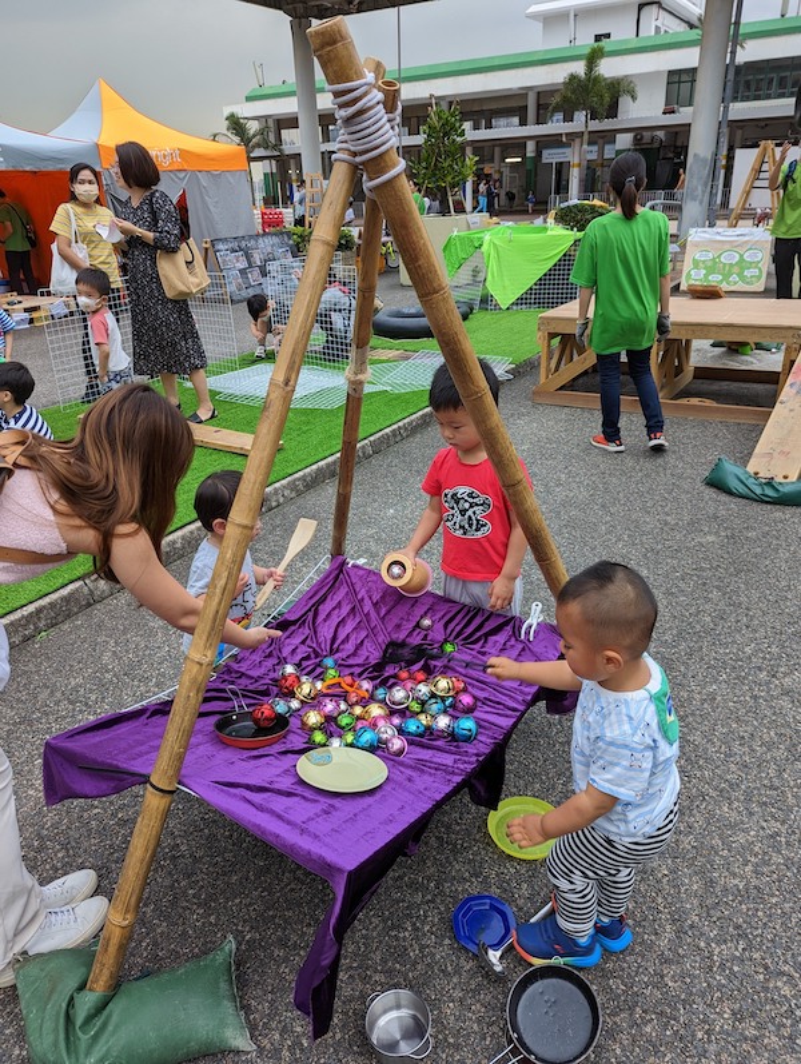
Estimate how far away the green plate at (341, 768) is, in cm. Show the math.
Edges: (296, 770), (388, 770)
True span ~ 26.6 cm
Span in the image = 388 - 296 = 92 px
Focal length ~ 720 px
Depth = focal length * true span / span in the image = 720 * 26.6 / 92 = 208.2 cm
